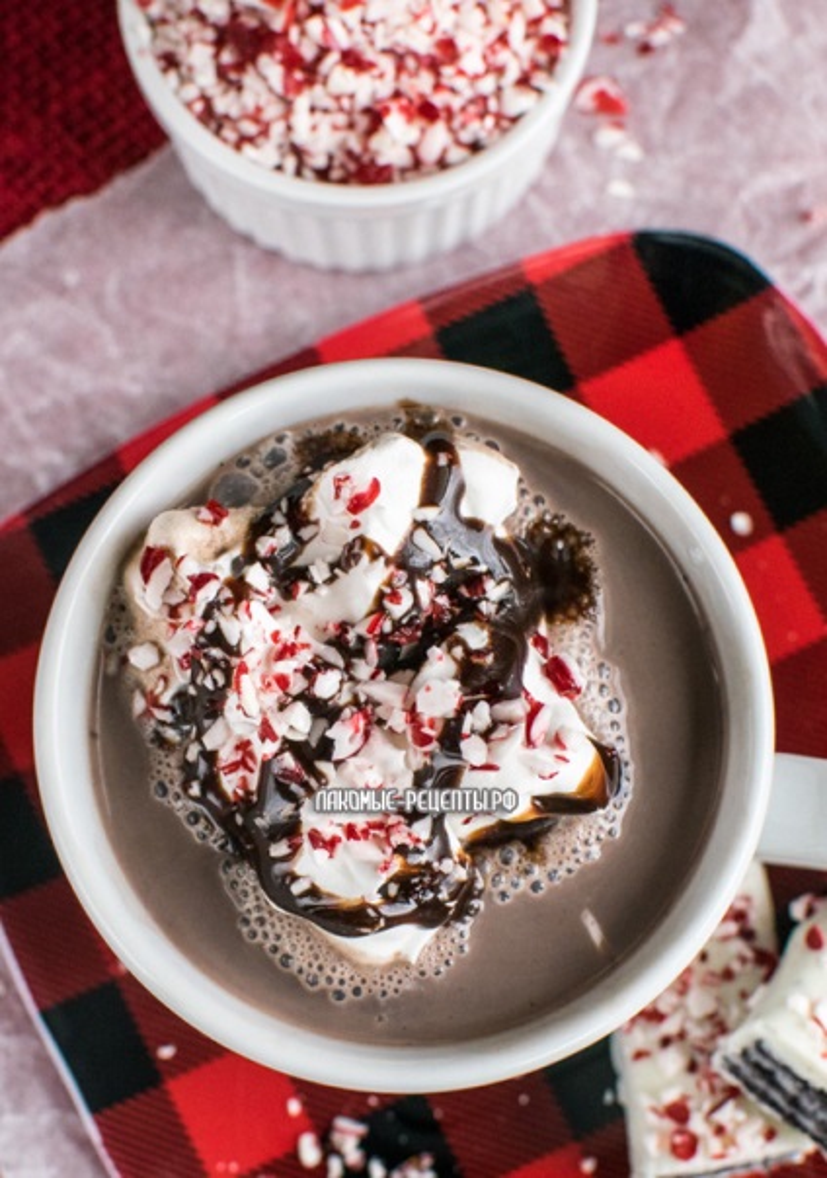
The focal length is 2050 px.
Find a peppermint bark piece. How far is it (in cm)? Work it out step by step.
Position in the image: (687, 1048)
Opposite edges: (679, 1173), (753, 864)
Apparent size = sqrt((753 - 679)**2 + (1173 - 864)**2) = 318 px
Actual size ~ 5.1 cm
Depth = focal length * actual size / apparent size = 2050 * 5.1 / 318 = 32.9 cm
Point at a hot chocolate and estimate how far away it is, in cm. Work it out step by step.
Position in the image: (511, 642)
Opposite edges: (371, 1034), (506, 431)
Apparent size = sqrt((506 - 371)**2 + (1034 - 431)**2) = 618 px
Actual size ~ 8.8 cm
Depth = focal length * actual size / apparent size = 2050 * 8.8 / 618 = 29.2 cm
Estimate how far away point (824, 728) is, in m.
0.326
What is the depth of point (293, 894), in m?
0.273
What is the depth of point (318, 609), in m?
0.275
